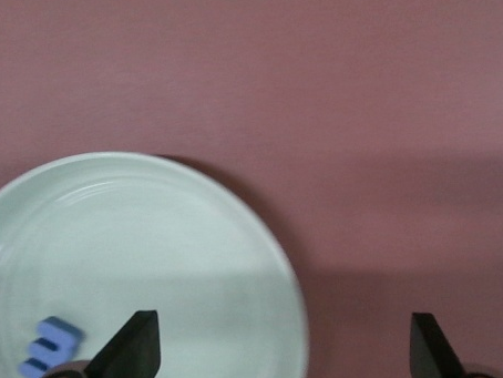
1. Find the left/right offset of the pale mint green plate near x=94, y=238 relative to the tips of the gripper.
115 millimetres left.
2. As viewed from the wrist camera, by how much is the pale mint green plate above or below the gripper's line?
18 millimetres up.
3. How far must the jaws travel forward to reach the level of the pale mint green plate?
About 84 millimetres.
